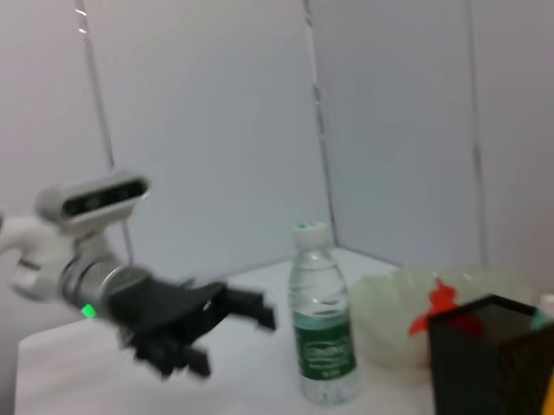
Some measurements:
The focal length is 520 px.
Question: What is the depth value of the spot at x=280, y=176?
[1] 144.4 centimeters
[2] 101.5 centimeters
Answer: [2] 101.5 centimeters

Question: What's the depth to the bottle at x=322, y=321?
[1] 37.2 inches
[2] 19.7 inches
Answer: [2] 19.7 inches

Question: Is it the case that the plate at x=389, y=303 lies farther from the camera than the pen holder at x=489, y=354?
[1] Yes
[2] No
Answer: [1] Yes

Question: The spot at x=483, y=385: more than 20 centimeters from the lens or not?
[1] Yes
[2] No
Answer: [1] Yes

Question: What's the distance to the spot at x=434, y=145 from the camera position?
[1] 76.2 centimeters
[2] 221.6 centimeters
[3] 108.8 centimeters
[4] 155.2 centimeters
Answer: [1] 76.2 centimeters

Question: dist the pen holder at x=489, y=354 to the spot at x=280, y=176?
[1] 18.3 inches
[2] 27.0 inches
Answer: [2] 27.0 inches

